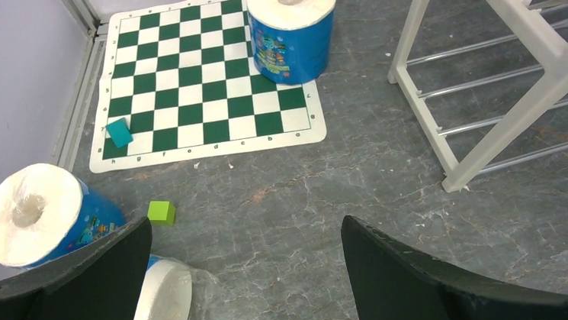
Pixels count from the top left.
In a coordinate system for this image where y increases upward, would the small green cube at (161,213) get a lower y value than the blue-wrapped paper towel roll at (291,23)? yes
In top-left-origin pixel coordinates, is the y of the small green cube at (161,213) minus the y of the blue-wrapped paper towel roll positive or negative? positive
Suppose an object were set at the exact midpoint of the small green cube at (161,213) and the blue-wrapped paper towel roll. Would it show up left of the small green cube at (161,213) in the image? no
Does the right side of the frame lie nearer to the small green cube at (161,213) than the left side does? no
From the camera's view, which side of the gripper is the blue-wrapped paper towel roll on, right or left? right
